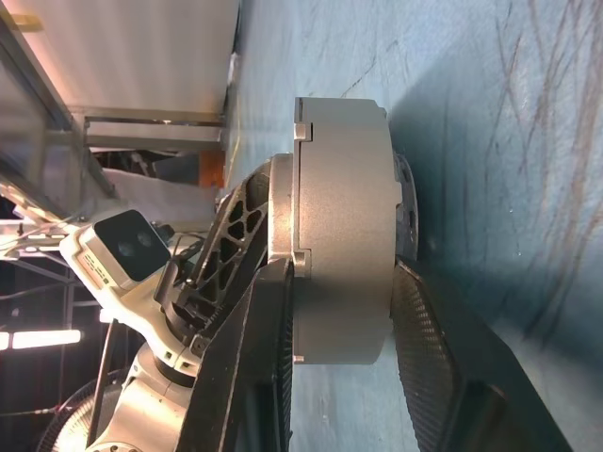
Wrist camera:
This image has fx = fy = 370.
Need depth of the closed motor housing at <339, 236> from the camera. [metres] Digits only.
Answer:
0.091
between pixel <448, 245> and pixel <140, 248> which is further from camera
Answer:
pixel <140, 248>
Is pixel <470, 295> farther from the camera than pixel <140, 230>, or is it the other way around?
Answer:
pixel <140, 230>
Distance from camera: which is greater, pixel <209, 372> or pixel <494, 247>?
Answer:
pixel <494, 247>
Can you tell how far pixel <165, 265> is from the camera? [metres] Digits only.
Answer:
0.231
